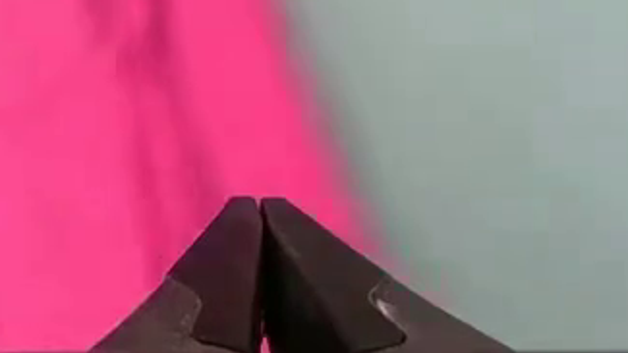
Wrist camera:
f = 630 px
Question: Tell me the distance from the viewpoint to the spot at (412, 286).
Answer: Around 7.3 inches.

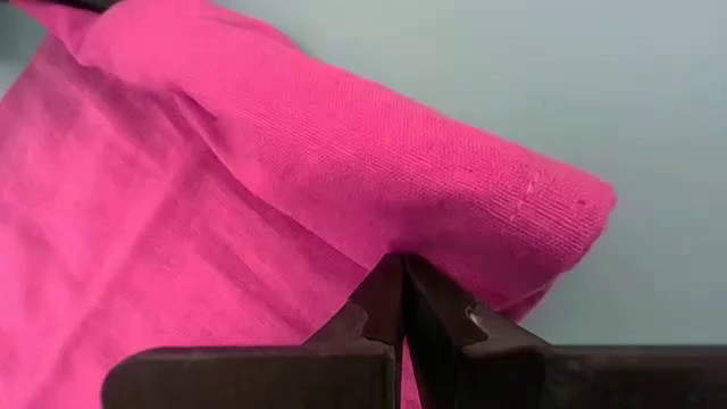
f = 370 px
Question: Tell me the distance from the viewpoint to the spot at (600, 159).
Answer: Around 4.0 inches.

